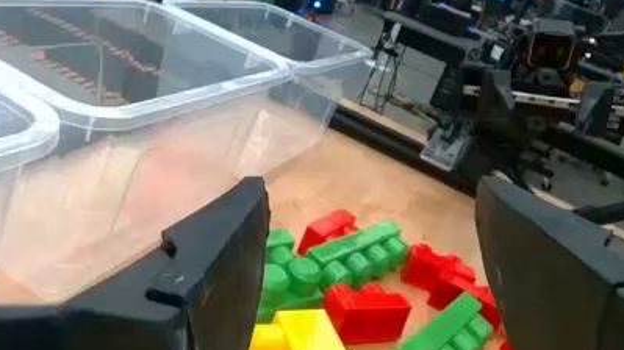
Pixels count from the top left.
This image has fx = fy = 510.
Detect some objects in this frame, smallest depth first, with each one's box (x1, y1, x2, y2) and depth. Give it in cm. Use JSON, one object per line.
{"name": "red toy block", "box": [324, 283, 411, 344], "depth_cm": 39.4}
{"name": "green toy block", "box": [307, 220, 408, 289], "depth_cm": 43.4}
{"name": "red toy block", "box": [429, 270, 475, 311], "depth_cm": 46.7}
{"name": "red toy block", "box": [297, 209, 358, 256], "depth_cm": 48.3}
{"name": "red toy block", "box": [402, 244, 475, 292], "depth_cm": 48.8}

